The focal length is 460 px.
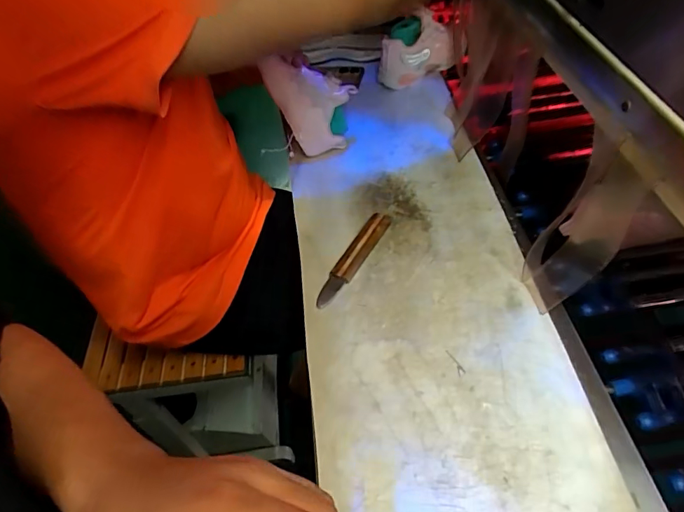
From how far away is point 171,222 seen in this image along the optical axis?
0.631 m

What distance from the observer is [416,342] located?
0.509m

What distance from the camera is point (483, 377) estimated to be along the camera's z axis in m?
0.478

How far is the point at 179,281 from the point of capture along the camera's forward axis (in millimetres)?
677

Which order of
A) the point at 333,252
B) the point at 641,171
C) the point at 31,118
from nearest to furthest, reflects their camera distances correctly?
the point at 641,171 → the point at 31,118 → the point at 333,252

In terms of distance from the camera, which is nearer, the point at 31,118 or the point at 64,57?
the point at 64,57

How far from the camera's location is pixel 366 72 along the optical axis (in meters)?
0.915

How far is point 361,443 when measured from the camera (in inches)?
17.48

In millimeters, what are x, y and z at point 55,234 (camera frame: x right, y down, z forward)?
(-359, -27, 591)

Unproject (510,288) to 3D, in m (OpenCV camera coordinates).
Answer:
(0.201, 0.039, 0.548)

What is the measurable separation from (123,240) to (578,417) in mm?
559

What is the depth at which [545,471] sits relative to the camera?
411 millimetres

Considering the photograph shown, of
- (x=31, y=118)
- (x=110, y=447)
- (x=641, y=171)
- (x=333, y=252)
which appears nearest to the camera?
(x=110, y=447)

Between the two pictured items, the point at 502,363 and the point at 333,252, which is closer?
the point at 502,363

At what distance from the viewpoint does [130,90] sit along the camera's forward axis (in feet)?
1.385

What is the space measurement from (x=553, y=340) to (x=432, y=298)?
0.139 m

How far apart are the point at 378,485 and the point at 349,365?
124 millimetres

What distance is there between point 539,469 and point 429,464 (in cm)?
9.8

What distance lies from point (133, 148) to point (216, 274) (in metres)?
0.254

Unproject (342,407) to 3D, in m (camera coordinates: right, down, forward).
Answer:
(0.001, 0.154, 0.469)

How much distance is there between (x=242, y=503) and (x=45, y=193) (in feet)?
1.548

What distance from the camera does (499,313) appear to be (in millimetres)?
529

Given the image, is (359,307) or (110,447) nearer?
(110,447)
